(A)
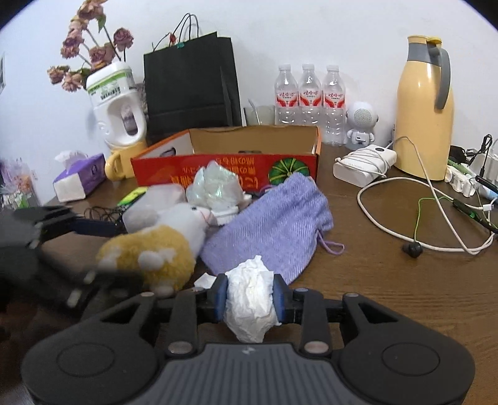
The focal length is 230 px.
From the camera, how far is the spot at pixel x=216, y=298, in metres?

0.100 metres

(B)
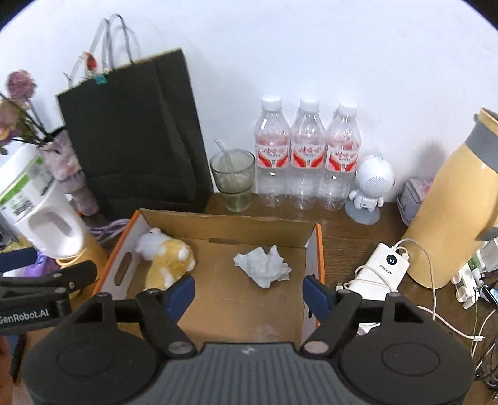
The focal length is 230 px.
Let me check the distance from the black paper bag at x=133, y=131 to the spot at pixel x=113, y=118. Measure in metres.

0.045 metres

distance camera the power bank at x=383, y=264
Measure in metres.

0.327 metres

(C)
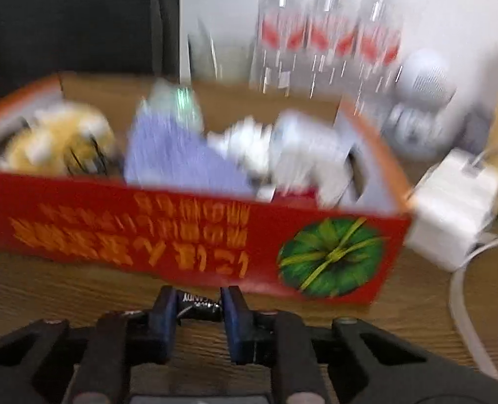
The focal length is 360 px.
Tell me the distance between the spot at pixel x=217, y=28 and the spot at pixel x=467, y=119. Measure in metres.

0.396 metres

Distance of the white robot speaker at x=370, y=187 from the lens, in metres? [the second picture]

0.383 metres

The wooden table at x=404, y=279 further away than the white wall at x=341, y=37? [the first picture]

No

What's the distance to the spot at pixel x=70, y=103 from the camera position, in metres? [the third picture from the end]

0.726 metres

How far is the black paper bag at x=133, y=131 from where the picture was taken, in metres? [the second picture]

0.316 metres

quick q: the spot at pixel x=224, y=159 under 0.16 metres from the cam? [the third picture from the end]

No

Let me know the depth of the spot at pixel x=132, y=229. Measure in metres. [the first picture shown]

0.260 metres

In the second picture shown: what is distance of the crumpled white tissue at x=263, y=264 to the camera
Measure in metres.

0.362 metres

